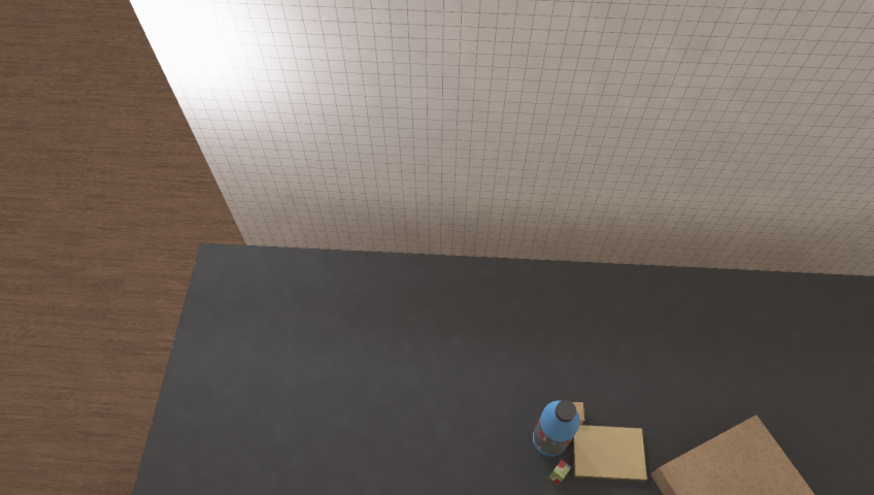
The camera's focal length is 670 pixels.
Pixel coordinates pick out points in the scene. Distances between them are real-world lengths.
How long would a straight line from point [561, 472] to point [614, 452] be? ~11 centimeters
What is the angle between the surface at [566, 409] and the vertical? ~90 degrees
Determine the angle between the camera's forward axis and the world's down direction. ~30 degrees
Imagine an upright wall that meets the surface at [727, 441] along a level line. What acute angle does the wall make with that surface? ~90 degrees
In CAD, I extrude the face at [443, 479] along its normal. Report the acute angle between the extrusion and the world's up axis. ~0 degrees
